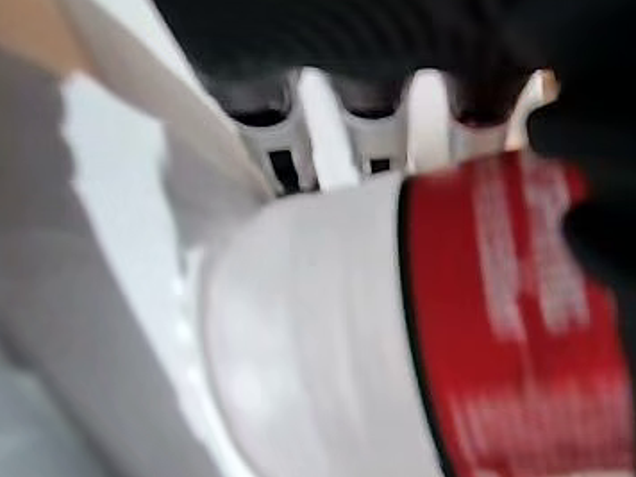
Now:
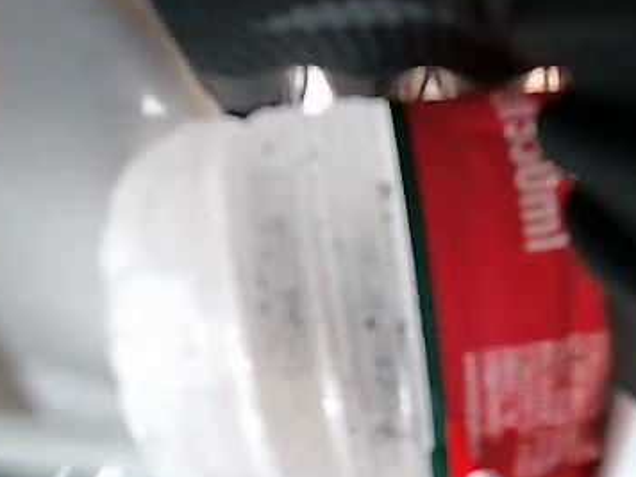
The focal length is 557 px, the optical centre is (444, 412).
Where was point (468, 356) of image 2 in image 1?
moved
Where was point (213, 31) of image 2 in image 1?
on the gripper
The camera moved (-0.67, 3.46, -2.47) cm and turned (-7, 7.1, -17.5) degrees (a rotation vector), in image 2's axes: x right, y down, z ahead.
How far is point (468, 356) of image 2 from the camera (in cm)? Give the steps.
Same point in image 1: it moved, so can't triangulate
Estimated depth ≈ 8.7 cm
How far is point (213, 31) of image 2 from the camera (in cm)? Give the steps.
Same point in image 1: it moves with the camera, so can't triangulate
Estimated depth ≈ 7.3 cm
